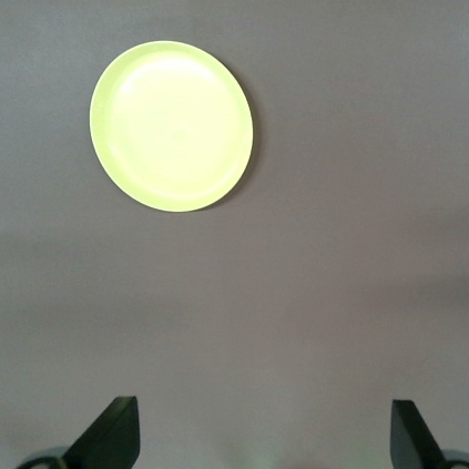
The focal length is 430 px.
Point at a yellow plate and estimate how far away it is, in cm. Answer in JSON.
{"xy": [170, 113], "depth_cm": 49.0}
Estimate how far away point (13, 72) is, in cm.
48.4
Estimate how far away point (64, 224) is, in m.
0.54
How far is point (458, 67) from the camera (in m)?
0.47
